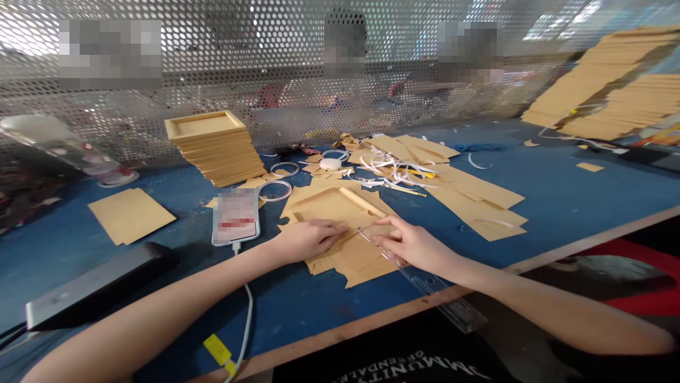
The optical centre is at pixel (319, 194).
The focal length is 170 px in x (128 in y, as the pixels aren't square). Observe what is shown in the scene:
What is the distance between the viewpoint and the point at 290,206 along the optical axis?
14.68 inches

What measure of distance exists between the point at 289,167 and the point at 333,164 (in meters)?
0.13

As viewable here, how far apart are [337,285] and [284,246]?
0.11 metres

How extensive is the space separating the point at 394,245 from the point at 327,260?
0.11 meters

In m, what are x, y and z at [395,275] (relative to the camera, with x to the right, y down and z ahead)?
(0.118, 0.167, 0.259)

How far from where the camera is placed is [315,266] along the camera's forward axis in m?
0.27

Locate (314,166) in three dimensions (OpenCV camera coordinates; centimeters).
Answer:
(-1.4, -11.0, 49.6)

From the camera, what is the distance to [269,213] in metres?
0.37

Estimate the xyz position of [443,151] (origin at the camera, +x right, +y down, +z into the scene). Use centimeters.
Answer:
(40.2, -18.5, 54.2)

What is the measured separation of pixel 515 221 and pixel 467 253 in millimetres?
172

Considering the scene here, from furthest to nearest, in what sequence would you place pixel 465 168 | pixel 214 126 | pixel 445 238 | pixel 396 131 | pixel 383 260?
pixel 396 131, pixel 465 168, pixel 214 126, pixel 445 238, pixel 383 260

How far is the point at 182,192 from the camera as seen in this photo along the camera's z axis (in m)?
0.44

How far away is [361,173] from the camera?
0.47 meters

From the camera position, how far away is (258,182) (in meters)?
0.45

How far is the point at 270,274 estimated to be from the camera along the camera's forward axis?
0.874ft

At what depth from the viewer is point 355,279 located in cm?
25.5

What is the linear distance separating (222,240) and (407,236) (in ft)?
1.05

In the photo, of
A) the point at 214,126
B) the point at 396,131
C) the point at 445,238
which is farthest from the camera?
the point at 396,131

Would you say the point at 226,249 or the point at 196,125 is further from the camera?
the point at 196,125

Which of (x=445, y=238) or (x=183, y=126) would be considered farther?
(x=183, y=126)

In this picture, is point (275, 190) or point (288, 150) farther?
point (288, 150)

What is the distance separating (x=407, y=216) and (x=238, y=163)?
415 millimetres

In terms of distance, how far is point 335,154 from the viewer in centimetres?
54.8
